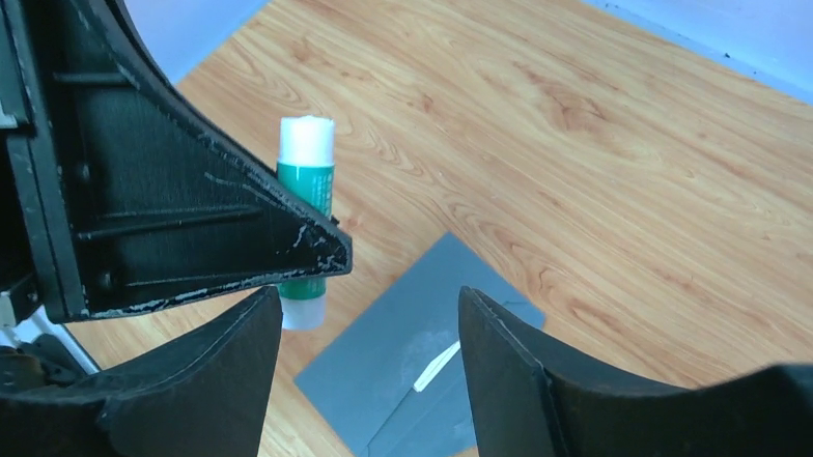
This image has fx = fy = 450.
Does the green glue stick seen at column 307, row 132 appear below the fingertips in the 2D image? No.
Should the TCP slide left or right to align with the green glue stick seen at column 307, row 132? Left for the green glue stick seen at column 307, row 132.
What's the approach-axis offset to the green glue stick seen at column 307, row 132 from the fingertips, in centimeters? Around 3.6 cm to go.
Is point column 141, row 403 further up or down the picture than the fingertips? Point column 141, row 403 is further down in the picture.
